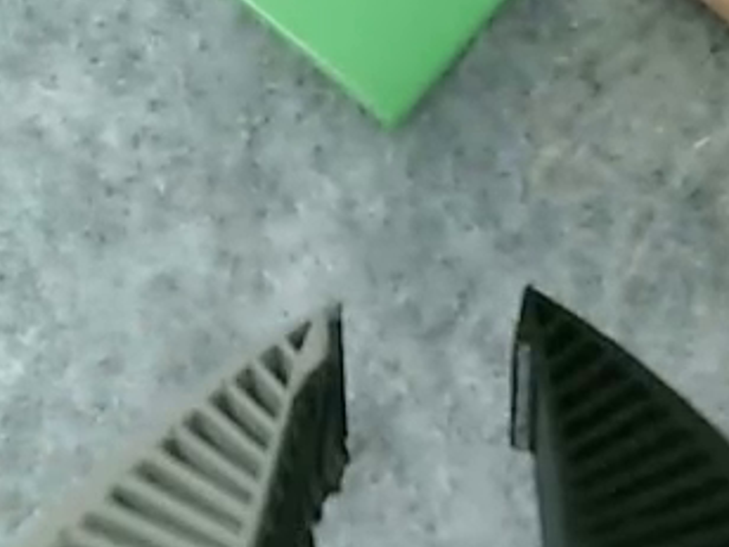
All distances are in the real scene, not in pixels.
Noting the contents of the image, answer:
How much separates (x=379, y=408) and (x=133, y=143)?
0.161 ft

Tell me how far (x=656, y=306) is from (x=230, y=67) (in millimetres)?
66

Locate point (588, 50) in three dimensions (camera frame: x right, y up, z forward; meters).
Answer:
(0.030, 0.029, 0.138)

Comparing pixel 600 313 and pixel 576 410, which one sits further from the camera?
pixel 600 313

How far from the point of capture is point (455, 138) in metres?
0.141

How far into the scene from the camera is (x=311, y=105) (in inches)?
5.52

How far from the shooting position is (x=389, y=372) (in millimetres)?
150

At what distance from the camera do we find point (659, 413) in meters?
0.106

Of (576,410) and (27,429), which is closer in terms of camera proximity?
(576,410)

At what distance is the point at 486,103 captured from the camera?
0.459 feet

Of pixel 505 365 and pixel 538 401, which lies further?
pixel 505 365

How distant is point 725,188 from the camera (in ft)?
0.466

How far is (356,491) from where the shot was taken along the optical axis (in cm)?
15.4

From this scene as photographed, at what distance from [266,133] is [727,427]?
77mm

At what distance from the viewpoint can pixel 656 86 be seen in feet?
0.456

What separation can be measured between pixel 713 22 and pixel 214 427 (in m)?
0.083

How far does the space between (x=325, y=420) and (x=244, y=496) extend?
2.3 cm

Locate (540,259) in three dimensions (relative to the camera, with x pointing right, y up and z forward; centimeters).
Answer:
(2.4, 0.2, 14.5)

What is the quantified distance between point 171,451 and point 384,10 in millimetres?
57

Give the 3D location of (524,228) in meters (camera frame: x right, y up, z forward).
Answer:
(0.022, 0.006, 0.144)

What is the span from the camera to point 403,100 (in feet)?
0.425
